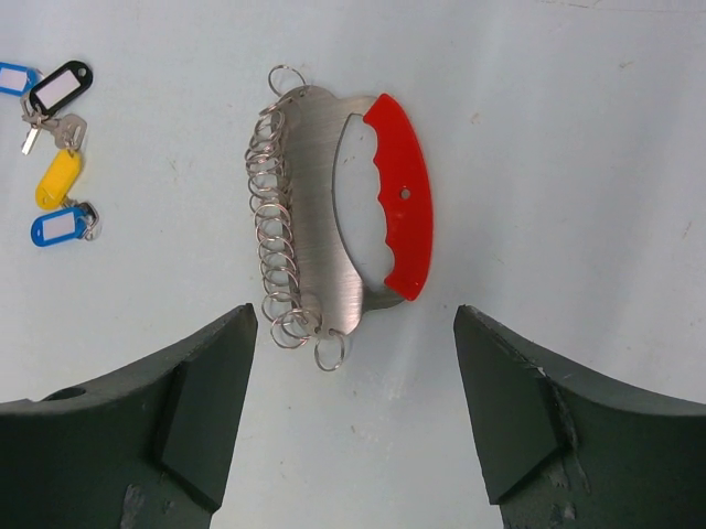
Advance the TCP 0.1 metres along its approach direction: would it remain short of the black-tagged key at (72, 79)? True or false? true
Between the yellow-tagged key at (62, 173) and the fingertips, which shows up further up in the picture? the yellow-tagged key at (62, 173)
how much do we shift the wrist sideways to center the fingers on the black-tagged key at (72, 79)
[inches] left: 7.8
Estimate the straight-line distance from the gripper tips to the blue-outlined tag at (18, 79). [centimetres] 33.0
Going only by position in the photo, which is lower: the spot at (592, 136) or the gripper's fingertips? the gripper's fingertips
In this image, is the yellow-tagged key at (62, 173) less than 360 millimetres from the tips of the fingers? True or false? true
